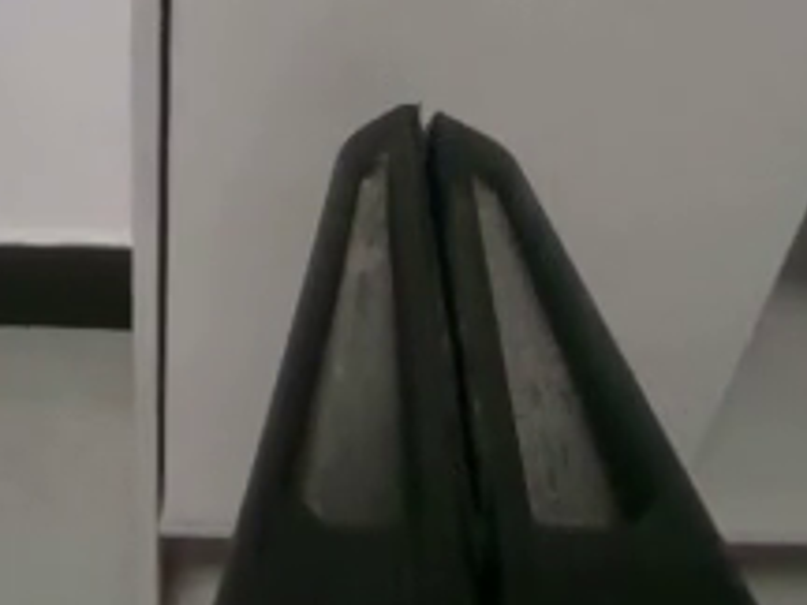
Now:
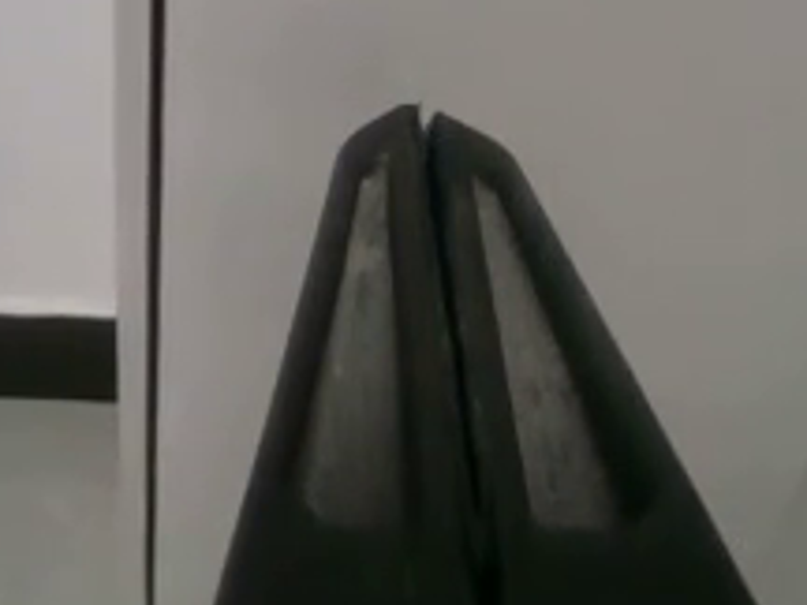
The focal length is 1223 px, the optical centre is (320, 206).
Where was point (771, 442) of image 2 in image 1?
[721, 304]
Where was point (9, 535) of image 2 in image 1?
[31, 445]
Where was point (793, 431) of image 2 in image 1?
[740, 293]
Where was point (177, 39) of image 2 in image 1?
out of view
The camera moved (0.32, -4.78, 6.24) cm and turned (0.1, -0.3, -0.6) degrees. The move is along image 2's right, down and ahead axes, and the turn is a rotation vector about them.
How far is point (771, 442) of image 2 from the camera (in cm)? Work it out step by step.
Match in image 1: (721, 304)
Lens distortion: small
Without the rotation = (721, 304) rotated by (-0.1, 0.3, 0.6) degrees = (727, 311)
Disparity in y = 311 - 442 = -131 px
Pixels from centre = 311 - 206 = 105 px
Depth = (focal length * move down - pixels from centre * move ahead) / disparity = (1223 * (-4.78) - 105 * 6.24) / (-131) = (-5845.94 - 655.2) / (-131) = -6501.14 / (-131) = 49.6 cm
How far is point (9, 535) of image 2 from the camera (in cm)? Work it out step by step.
Match in image 1: (31, 445)
Lens distortion: small
Without the rotation = (31, 445) rotated by (-0.1, 0.3, 0.6) degrees = (35, 444)
Disparity in y = 444 - 535 = -91 px
Pixels from centre = 444 - 206 = 238 px
Depth = (focal length * move down - pixels from centre * move ahead) / disparity = (1223 * (-4.78) - 238 * 6.24) / (-91) = (-5845.94 - 1485.12) / (-91) = -7331.06 / (-91) = 80.6 cm
